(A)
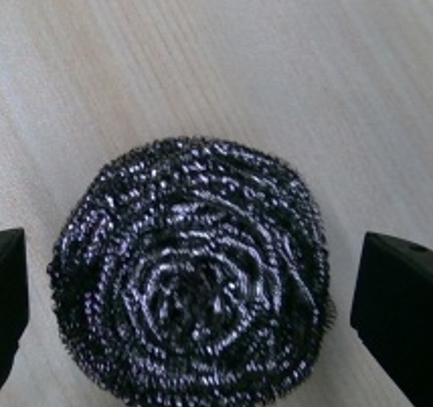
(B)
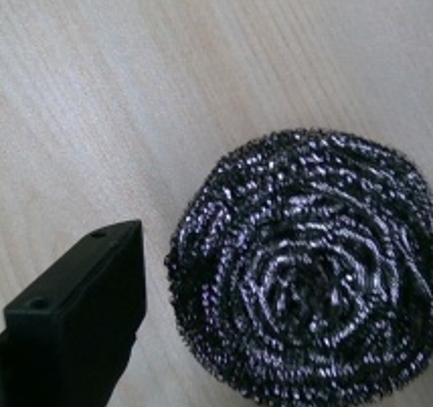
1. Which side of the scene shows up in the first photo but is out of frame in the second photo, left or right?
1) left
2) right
2)
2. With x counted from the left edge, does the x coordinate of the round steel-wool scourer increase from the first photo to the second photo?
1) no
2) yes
2)
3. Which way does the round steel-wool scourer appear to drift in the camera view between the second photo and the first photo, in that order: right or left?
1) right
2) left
2)
